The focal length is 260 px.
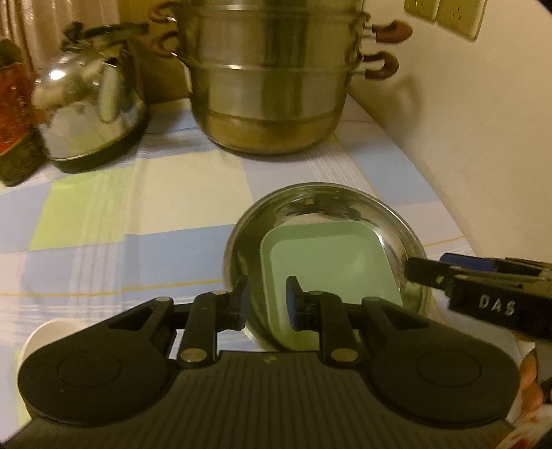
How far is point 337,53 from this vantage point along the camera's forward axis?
0.26 metres

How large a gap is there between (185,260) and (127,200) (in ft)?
0.45

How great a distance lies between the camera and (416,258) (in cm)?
18.8

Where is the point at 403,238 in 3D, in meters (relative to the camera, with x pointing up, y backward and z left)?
(-0.021, -0.258, -0.148)

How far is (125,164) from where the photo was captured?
1.193 ft

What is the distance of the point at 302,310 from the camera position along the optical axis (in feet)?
0.32

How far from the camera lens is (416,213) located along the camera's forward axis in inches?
12.95

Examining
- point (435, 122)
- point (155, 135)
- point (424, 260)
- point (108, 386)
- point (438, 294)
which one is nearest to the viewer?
point (108, 386)

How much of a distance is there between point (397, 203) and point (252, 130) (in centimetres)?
22.9

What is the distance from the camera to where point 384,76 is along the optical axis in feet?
0.95

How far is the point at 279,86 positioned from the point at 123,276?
28.7 centimetres

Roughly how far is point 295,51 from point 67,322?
406 millimetres

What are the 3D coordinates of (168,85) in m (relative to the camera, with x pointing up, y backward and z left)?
(0.282, -0.460, 0.212)

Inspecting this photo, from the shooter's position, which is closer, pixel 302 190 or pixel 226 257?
pixel 226 257

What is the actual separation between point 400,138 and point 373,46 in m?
0.22

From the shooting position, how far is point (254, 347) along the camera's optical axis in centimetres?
21.7

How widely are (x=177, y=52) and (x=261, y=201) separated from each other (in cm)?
25.6

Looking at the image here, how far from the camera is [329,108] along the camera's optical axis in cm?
33.3

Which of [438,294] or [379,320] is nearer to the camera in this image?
[379,320]

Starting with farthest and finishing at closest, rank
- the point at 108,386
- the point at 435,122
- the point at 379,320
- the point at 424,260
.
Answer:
the point at 435,122
the point at 424,260
the point at 379,320
the point at 108,386

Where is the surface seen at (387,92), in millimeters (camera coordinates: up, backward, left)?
(256, -436, -239)

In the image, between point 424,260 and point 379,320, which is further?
point 424,260

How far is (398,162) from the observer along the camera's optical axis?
1.313 ft
